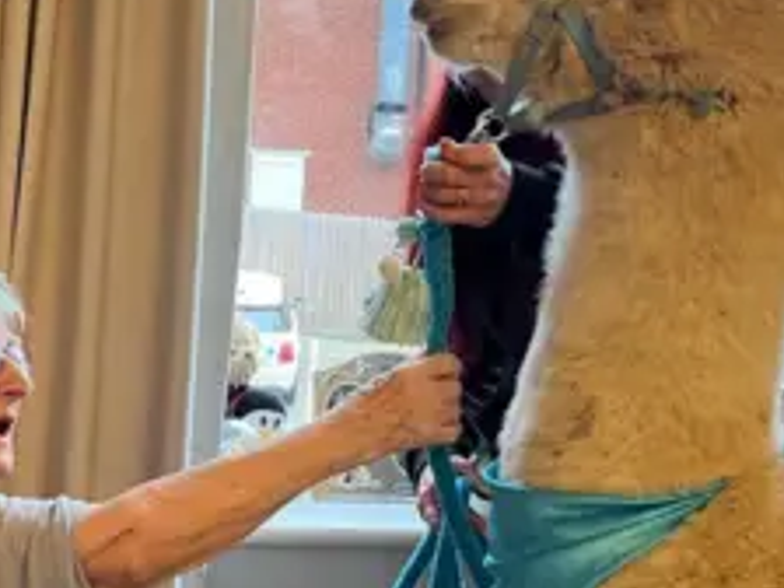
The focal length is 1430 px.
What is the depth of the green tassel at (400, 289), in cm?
133.6
